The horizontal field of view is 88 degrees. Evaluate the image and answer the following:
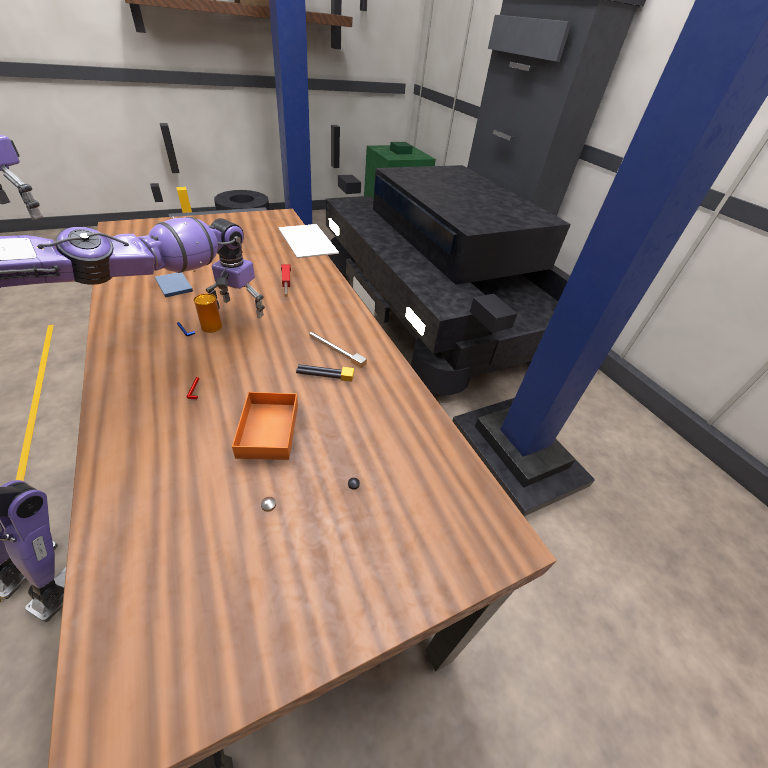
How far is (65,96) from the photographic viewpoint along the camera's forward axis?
9.536 feet

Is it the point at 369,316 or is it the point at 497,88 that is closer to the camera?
the point at 369,316

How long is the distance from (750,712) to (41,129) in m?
5.145

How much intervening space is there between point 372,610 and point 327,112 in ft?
13.898

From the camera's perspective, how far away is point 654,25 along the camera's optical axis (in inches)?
77.86

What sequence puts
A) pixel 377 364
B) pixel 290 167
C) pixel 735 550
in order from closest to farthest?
pixel 377 364 < pixel 735 550 < pixel 290 167

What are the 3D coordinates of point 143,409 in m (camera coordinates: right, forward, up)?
(-0.587, 0.961, -0.062)

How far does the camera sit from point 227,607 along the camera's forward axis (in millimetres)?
668

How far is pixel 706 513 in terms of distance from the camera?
189.7 cm

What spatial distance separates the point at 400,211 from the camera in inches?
94.71

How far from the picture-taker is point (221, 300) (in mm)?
1332

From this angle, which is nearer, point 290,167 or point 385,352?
point 385,352

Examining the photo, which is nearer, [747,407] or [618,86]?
[747,407]

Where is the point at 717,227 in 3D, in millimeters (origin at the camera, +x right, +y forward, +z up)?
(1640, 1936, 770)

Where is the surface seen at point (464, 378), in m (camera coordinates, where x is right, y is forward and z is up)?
(0.440, 2.152, 0.030)

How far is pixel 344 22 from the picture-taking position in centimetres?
303.0

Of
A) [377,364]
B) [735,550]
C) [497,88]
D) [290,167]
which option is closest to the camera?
[377,364]

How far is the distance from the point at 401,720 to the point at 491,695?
0.310 metres

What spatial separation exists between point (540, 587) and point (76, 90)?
4.369m

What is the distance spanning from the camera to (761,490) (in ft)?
6.447

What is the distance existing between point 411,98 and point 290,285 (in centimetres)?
356.4

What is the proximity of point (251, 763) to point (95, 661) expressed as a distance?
0.864 meters

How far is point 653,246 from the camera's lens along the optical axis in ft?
3.923
